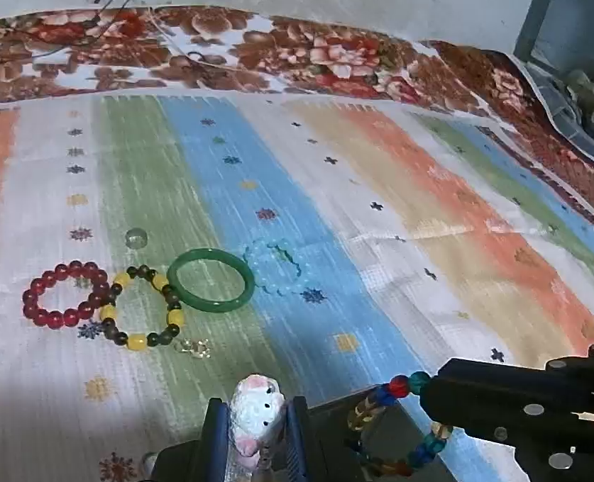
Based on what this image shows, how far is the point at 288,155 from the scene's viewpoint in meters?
0.588

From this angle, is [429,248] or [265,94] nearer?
[429,248]

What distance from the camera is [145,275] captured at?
352 mm

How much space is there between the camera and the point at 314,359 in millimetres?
323

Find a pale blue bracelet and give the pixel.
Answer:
(280, 268)

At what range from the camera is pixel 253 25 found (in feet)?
3.140

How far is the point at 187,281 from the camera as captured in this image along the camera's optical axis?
35.9cm

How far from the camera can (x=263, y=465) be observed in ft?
0.369

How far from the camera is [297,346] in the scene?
33.0 centimetres

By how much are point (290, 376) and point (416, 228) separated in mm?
282

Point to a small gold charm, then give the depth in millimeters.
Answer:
[196,346], 308 millimeters

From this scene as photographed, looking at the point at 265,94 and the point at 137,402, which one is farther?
the point at 265,94

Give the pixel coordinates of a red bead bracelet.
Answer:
(64, 293)

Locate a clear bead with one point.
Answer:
(136, 237)

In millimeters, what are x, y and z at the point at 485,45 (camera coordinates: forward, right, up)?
(1311, 656, 697)

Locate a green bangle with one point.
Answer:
[211,279]

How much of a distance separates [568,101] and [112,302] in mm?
1538

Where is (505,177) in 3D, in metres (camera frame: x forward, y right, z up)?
(0.765, 0.399, 0.132)

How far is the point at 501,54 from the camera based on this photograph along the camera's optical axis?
1.226 metres

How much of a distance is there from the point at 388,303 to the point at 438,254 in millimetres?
127

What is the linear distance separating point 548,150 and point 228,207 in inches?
37.81

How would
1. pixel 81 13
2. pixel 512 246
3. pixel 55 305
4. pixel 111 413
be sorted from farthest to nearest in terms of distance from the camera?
pixel 81 13
pixel 512 246
pixel 55 305
pixel 111 413

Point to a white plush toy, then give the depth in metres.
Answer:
(257,414), 0.114 metres
